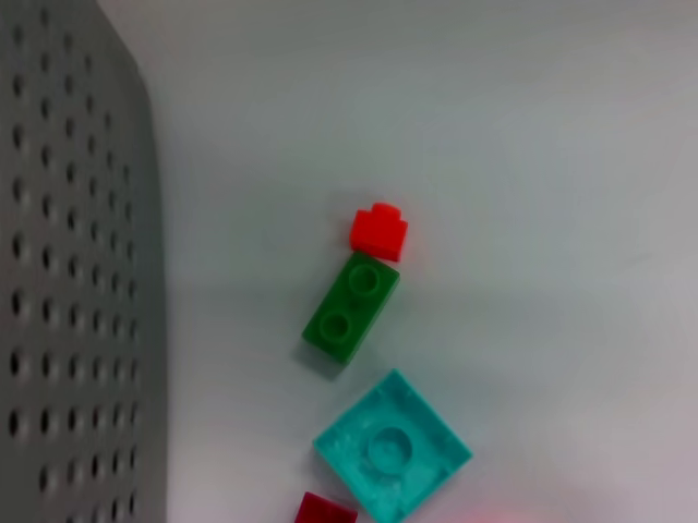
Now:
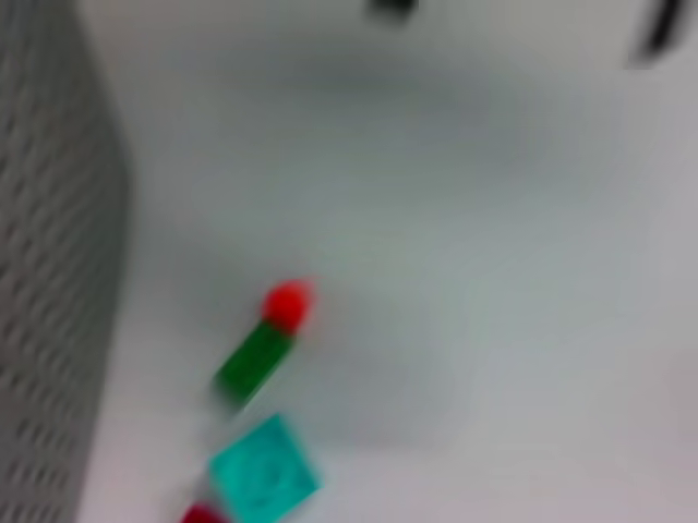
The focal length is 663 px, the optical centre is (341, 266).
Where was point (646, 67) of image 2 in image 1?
out of view
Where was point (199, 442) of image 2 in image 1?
[300, 417]
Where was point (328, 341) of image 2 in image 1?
[441, 267]
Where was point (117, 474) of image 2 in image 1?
[209, 467]
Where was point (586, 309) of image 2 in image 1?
out of view
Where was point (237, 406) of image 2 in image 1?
[339, 366]
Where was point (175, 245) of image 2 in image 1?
[225, 175]
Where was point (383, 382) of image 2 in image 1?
[522, 310]
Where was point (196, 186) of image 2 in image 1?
[238, 93]
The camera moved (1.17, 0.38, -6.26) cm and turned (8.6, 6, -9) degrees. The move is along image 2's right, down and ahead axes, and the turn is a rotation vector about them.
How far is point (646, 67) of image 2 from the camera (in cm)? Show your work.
Same point in image 1: out of view, so can't triangulate
Depth by eye ≈ 31.0 cm
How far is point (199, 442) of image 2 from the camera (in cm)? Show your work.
Same point in image 1: (300, 417)
Lens distortion: small
Corrected for the turn = (300, 417) rotated by (-8.6, -6, 9) degrees = (193, 514)
Shift in y = 514 - 442 = 72 px
Pixels from centre = 514 - 266 = 248 px
Depth = (focal length · move down - pixels from centre · move ahead) / shift = (663 · 0.38 - 248 · (-6.26)) / 72 = (251.94 - (-1552.48)) / 72 = 1804.42 / 72 = 25.1 cm
